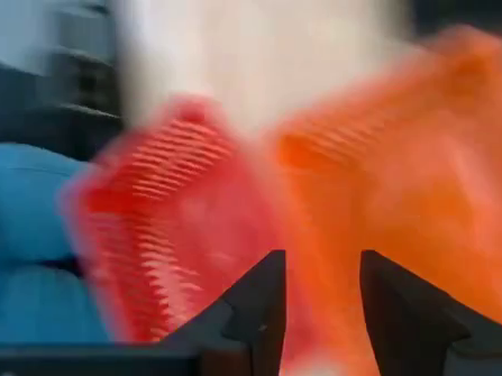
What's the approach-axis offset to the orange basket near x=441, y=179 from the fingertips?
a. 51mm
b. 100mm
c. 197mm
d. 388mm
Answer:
b
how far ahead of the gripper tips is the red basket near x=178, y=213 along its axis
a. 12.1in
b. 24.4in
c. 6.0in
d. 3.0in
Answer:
c
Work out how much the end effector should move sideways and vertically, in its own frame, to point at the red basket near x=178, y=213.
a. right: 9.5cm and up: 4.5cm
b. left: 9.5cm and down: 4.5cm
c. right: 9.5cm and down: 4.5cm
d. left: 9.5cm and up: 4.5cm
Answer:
b
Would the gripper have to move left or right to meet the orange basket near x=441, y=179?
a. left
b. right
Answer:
b
